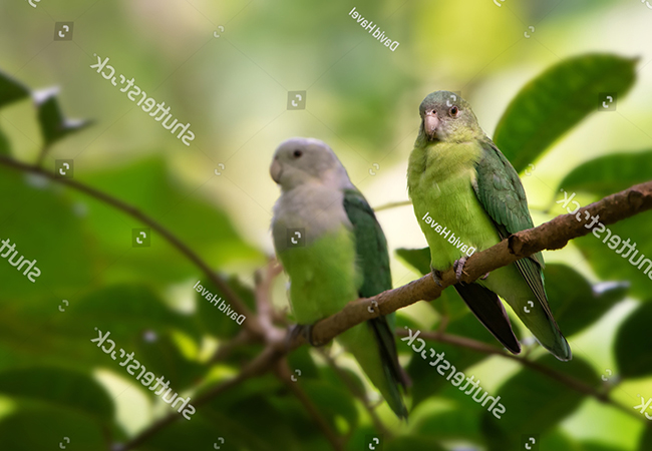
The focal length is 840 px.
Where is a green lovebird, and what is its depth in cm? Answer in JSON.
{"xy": [334, 255], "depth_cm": 36.5}
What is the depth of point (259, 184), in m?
0.542
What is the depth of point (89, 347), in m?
0.397
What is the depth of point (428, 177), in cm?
29.6
